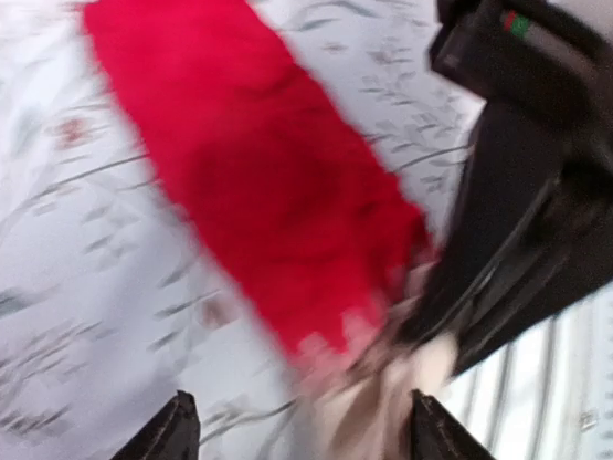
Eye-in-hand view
From the viewpoint of this photo, the spot at 521,195 is 8 cm away.
The distance between the lens and the spot at 532,422 is 13 cm.
Measured from the camera, the spot at 351,150 is 15 cm away.
Taking depth into account, the spot at 191,56 and the spot at 521,195 are 15 cm apart.
The spot at 351,150 and the spot at 214,27 sit about 9 cm from each other.
The camera is separated from the spot at 214,27 by 16 cm.
The distance from the camera to the spot at 191,56 is 15 cm.
Straight-line distance, the spot at 221,9 to the spot at 281,283: 15 cm.
